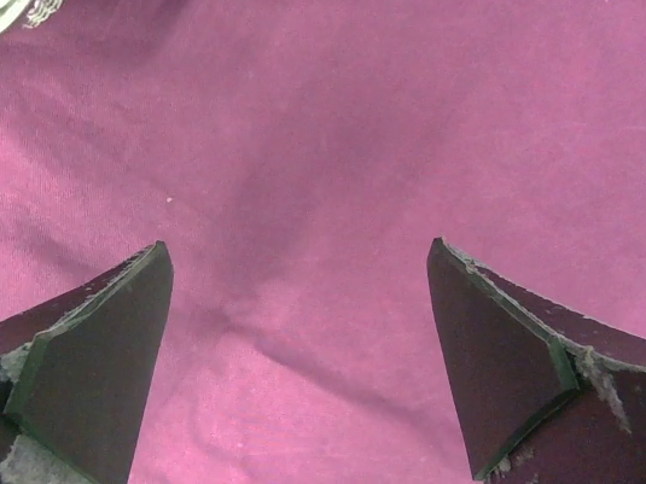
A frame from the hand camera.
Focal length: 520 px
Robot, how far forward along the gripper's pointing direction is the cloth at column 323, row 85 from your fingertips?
87 mm
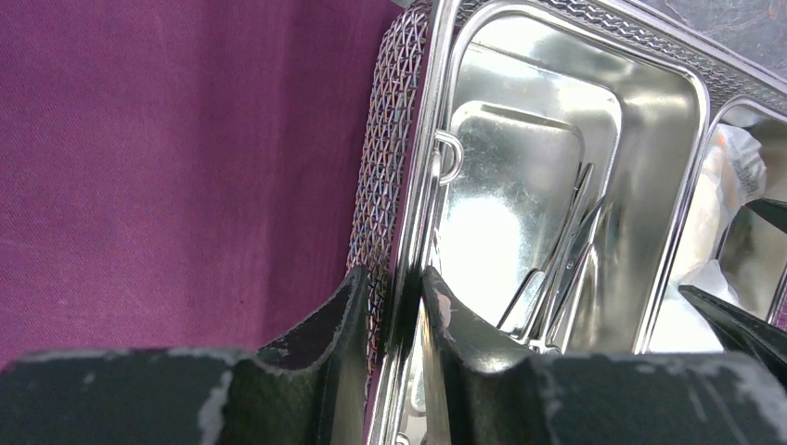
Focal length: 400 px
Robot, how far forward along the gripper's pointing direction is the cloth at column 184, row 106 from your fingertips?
48 mm
